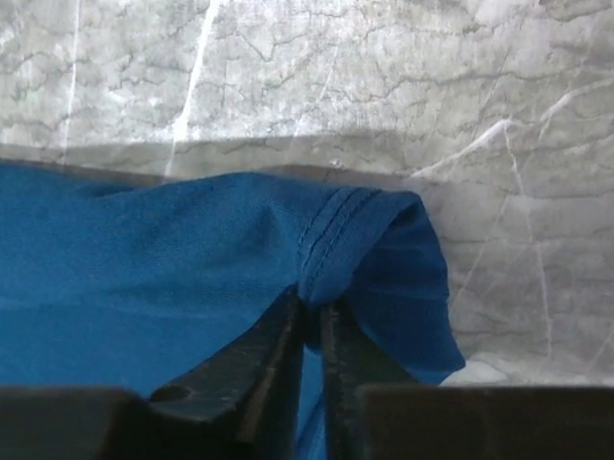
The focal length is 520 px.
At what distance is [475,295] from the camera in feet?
0.48

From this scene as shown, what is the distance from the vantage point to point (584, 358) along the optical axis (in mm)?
142

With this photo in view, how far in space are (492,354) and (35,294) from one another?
159 millimetres

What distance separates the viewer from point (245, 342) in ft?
0.33

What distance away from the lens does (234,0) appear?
0.14 m

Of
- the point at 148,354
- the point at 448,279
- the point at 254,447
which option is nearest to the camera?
the point at 254,447

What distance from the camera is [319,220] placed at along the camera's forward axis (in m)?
0.14

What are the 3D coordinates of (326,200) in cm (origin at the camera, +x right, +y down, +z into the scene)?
(0.5, -0.8, 13.9)

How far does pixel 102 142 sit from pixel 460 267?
12.0cm

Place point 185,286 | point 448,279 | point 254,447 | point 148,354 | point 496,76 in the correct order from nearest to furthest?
point 254,447, point 496,76, point 448,279, point 185,286, point 148,354

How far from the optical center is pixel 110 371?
0.20 meters

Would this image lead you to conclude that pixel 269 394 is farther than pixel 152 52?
No

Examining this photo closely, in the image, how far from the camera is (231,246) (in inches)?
6.13

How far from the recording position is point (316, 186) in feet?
0.47

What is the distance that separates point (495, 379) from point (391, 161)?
7.4 centimetres

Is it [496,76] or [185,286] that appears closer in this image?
[496,76]

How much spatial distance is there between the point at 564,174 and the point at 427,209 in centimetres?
3.6

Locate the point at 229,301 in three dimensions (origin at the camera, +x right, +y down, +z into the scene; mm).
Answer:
(-25, 23, 169)

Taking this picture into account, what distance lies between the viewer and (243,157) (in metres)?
0.16

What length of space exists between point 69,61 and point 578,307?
0.17m

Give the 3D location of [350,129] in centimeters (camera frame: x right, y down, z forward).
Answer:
(1.2, -2.7, 14.2)
